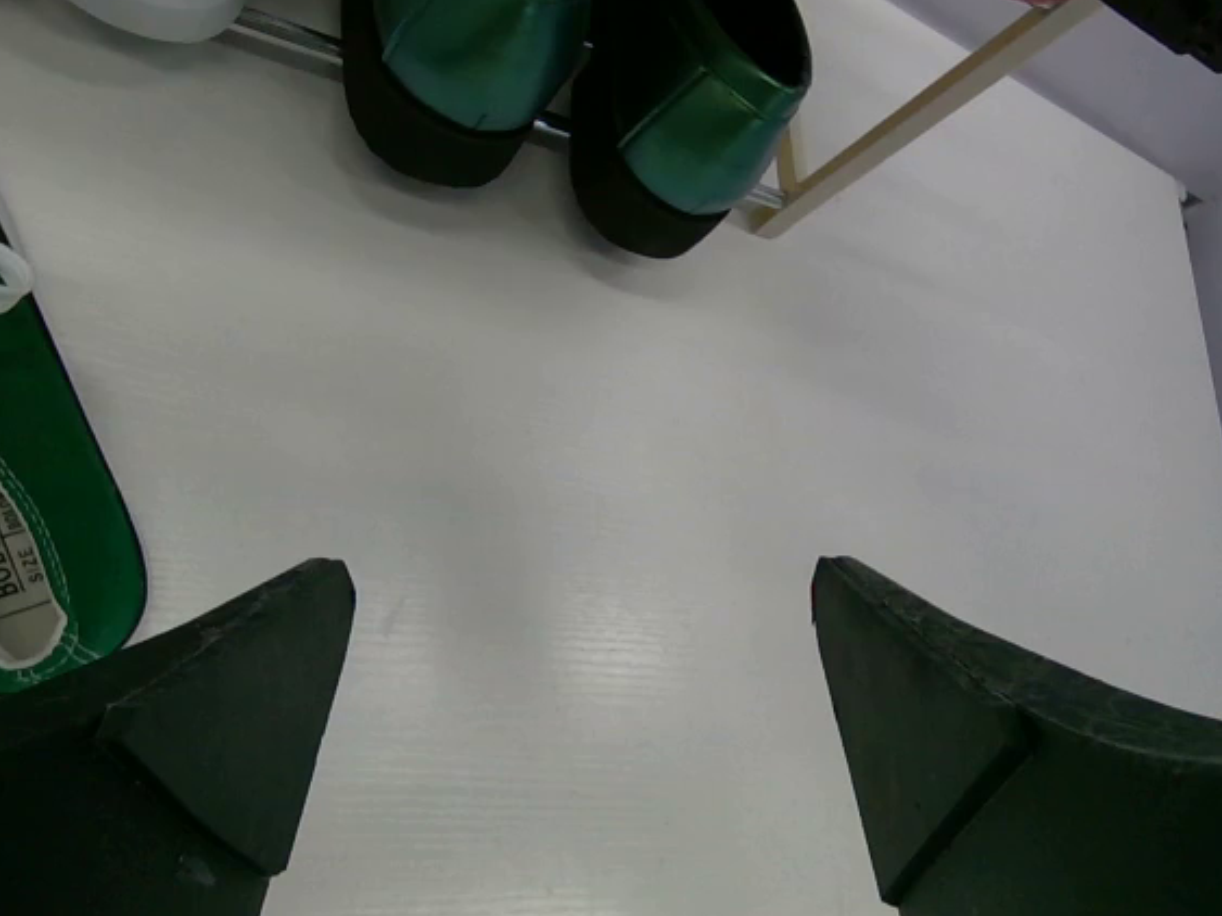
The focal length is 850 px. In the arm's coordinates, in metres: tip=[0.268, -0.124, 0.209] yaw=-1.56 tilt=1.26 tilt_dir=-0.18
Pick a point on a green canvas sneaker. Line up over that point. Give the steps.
Green canvas sneaker: pixel (51, 517)
Going straight down, the gripper lands at: (325, 674)
Offset right in the image ≈ -0.091 m
Offset up in the image ≈ 0.034 m
Image right, in the arm's axes = (cos(yaw), sin(yaw)) = (cos(-1.56), sin(-1.56)) = (0.011, -1.000)
Image up, in the arm's axes = (-sin(yaw), cos(yaw)) = (1.000, 0.011)
Move = offset right · image right + offset up · image up = -0.091 · (0.011, -1.000) + 0.034 · (1.000, 0.011) = (0.033, 0.091) m
Goal = tip + move = (0.268, -0.124) + (0.033, 0.091) = (0.301, -0.033) m
Distance to move = √(0.033² + 0.091²) = 0.097 m
Already lined up (within 0.02 m)? 0.097 ≥ 0.02, so no
